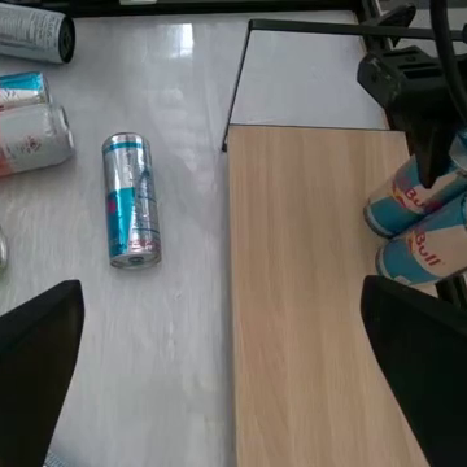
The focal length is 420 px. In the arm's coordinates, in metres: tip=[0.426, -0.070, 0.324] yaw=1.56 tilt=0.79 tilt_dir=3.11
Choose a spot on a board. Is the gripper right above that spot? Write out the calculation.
Board: at (313, 260)
Going straight down, the gripper lands at: (183, 390)
Offset right in the picture ≈ 0.124 m
Offset up in the picture ≈ 0.116 m
Picture right, in the arm's axes = (cos(yaw), sin(yaw)) = (cos(1.56), sin(1.56)) = (0.011, 1.000)
Picture up, in the arm's axes = (-sin(yaw), cos(yaw)) = (-1.000, 0.011)
Move = offset right · picture right + offset up · picture up = 0.124 · (0.011, 1.000) + 0.116 · (-1.000, 0.011) = (-0.115, 0.125) m
Target = tip + move = (0.426, -0.070) + (-0.115, 0.125) = (0.311, 0.055) m
Distance to move = √((-0.115)² + 0.125²) = 0.170 m
Lined up (within 0.02 m)? 0.170 ≥ 0.02, so no
